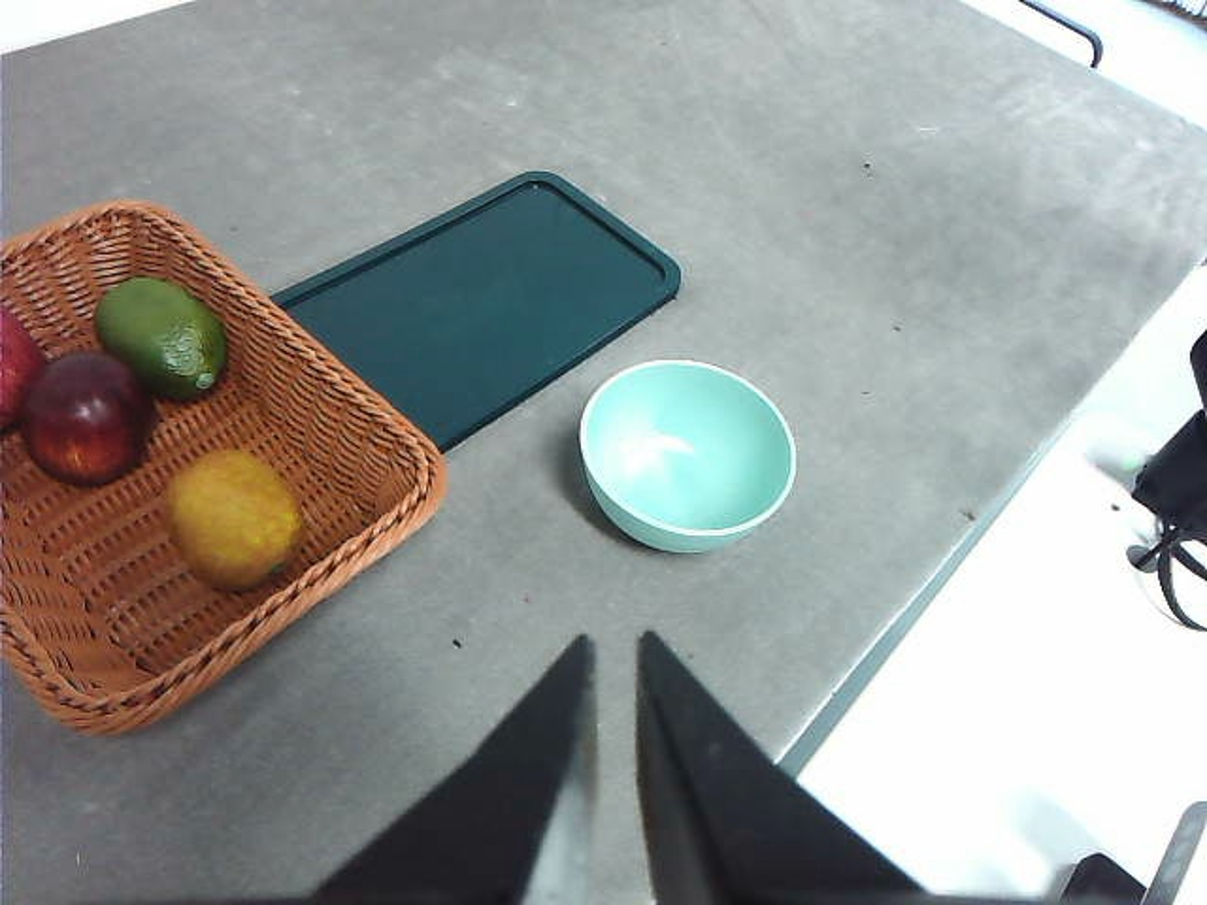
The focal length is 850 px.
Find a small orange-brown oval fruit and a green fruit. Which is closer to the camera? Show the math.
Small orange-brown oval fruit: at (234, 517), depth ≈ 40.2 cm
Green fruit: at (165, 336), depth ≈ 45.3 cm
Depths: 40.2 < 45.3
Closer to the camera: small orange-brown oval fruit
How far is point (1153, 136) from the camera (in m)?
0.842
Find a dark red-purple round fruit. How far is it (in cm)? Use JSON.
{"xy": [87, 417], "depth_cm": 41.7}
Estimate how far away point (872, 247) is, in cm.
67.8
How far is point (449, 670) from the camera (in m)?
0.428
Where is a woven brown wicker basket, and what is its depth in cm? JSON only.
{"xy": [361, 425], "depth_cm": 44.4}
